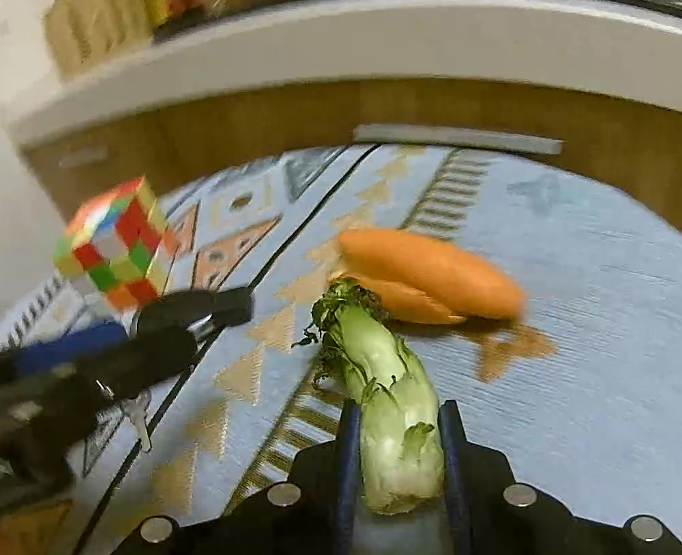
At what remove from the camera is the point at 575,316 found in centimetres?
15.4

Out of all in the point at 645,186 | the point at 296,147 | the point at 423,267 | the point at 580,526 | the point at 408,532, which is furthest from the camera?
the point at 296,147

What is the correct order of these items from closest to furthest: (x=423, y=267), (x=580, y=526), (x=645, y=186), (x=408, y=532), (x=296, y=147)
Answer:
(x=580, y=526), (x=408, y=532), (x=423, y=267), (x=645, y=186), (x=296, y=147)

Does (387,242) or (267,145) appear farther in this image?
(267,145)

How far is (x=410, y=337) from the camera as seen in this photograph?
6.70 inches

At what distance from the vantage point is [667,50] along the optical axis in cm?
15.4

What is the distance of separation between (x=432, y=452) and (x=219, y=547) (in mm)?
62

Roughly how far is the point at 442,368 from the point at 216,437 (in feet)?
0.317

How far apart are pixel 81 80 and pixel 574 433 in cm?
61.0

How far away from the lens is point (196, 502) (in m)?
0.141

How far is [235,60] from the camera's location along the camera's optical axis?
28.7 centimetres

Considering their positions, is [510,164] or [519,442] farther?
[510,164]

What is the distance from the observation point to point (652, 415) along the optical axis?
0.114 meters

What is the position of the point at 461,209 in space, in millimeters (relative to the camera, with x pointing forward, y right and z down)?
(221, 65, -38)

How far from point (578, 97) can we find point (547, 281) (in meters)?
0.132

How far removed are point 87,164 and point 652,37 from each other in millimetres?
601

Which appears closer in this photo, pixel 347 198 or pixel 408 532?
pixel 408 532

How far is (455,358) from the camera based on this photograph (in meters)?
0.157

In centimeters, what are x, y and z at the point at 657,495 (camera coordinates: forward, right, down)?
(9.4, 10.1, 7.0)

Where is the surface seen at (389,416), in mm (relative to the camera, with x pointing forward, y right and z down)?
(110, 13, 38)

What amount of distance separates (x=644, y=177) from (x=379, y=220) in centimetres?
18.5

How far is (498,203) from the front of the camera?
21.7 cm

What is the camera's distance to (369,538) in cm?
11.7
